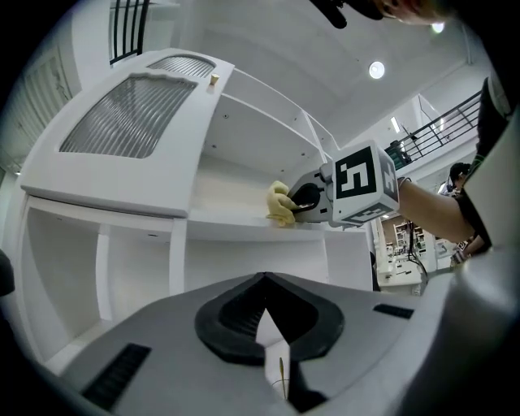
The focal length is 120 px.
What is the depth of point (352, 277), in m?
0.496
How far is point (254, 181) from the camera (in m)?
0.521
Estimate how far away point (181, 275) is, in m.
0.107
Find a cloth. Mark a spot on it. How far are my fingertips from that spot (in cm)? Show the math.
Where the fingertips would meet: at (270, 266), depth ~ 11.0 cm
Cloth: at (280, 204), depth ~ 21.5 cm
Forward = object depth - fingertip depth = 21.5 - 11.0 = 10.5 cm
Right of the fingertips ~ 2.5 cm
Down from the fingertips ~ -6.3 cm
Distance = sqrt(forward**2 + right**2 + down**2) = sqrt(10.5**2 + 2.5**2 + (-6.3)**2) = 12.5 cm
